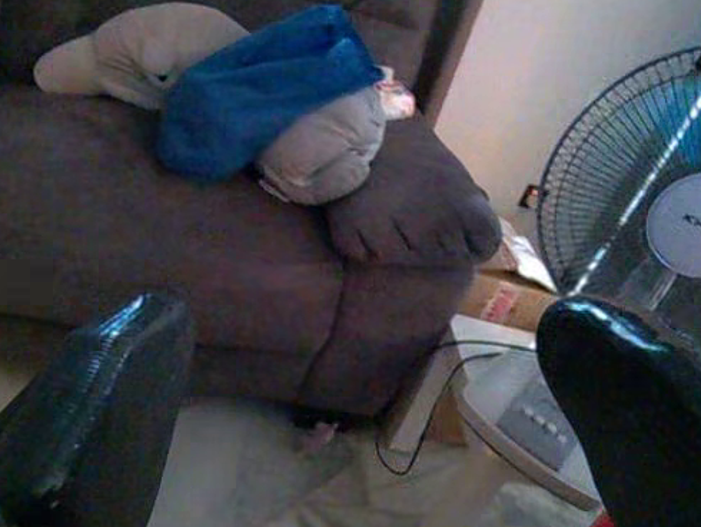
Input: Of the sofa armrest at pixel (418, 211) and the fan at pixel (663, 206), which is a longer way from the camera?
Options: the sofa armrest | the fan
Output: the sofa armrest
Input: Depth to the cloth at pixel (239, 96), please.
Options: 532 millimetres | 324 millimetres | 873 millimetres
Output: 873 millimetres
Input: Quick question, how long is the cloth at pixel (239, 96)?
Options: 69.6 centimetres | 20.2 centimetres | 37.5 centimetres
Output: 37.5 centimetres
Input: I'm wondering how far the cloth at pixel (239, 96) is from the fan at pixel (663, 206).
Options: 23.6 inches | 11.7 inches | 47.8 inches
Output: 23.6 inches
